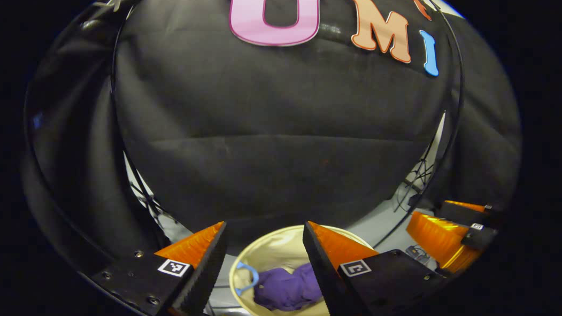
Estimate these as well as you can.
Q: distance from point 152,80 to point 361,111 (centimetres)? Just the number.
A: 62.6
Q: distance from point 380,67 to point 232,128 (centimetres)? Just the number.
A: 52.3
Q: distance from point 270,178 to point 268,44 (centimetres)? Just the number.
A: 44.8
